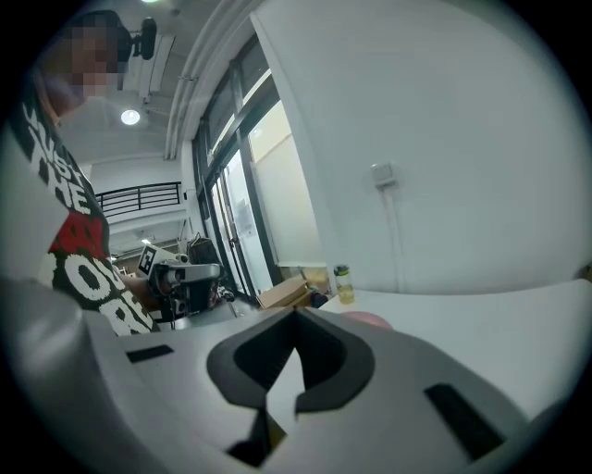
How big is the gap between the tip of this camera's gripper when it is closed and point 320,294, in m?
0.693

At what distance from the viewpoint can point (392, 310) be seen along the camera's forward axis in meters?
0.426

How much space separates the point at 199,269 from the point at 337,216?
1.977 feet

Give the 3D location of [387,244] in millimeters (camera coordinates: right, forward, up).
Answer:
(388, 543, -32)

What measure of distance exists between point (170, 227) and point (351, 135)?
227.95 inches

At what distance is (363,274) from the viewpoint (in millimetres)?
639

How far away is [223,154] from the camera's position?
1.844m

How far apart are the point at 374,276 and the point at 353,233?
22.7cm

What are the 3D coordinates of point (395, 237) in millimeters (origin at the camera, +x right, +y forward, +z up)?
(410, 515, 0)

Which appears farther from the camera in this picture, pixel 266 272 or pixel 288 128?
pixel 266 272

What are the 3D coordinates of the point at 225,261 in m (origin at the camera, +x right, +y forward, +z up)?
(-1.500, 2.704, -0.500)

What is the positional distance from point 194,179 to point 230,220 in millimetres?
2634

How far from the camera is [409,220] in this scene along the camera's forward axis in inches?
18.38

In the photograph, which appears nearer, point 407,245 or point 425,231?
point 425,231

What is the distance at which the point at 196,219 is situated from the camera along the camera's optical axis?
10.751 ft

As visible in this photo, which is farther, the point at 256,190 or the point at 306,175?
the point at 256,190

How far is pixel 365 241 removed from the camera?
60.1 centimetres

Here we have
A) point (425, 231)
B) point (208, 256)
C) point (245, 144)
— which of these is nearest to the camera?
point (425, 231)

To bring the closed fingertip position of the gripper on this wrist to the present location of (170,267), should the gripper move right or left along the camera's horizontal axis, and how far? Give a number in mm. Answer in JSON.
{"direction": "left", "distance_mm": 229}

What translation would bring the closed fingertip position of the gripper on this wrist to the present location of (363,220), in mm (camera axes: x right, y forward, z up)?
(305, 482, 128)

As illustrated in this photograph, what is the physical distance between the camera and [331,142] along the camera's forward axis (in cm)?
59.0

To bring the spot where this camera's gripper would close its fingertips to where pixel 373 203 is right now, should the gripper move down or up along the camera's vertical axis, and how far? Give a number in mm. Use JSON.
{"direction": "up", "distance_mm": 200}

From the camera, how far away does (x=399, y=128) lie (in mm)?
396

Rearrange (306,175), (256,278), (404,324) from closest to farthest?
(404,324)
(306,175)
(256,278)

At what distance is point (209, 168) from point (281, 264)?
7.343 ft

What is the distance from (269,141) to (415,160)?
4.559 ft

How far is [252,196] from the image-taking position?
61.58 inches
